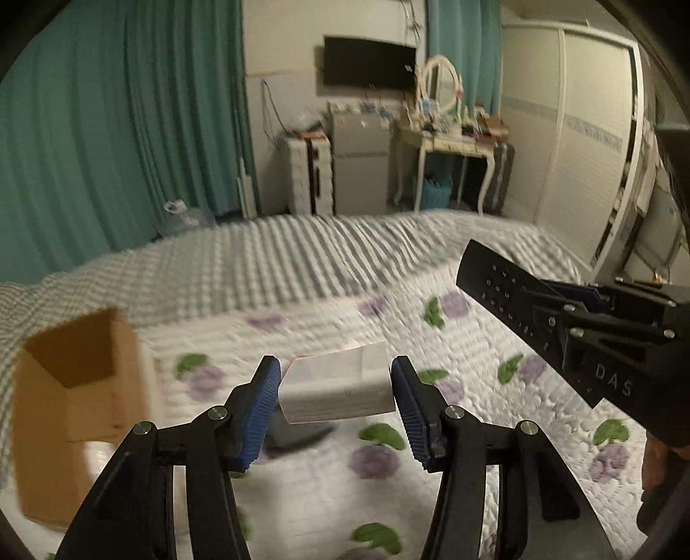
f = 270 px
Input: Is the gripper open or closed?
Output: It is partly open, with its jaws closed around a white object.
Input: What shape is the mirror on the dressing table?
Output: The mirror is oval.
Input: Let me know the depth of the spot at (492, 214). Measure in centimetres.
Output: roughly 202.6cm
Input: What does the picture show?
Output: A gripper holds a small white object above a bed with a floral quilted cover, in a bedroom with green curtains, a wall-mounted screen, a small fridge and a dressing table.
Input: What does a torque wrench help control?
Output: It helps control how tightly a bolt or nut is fastened.
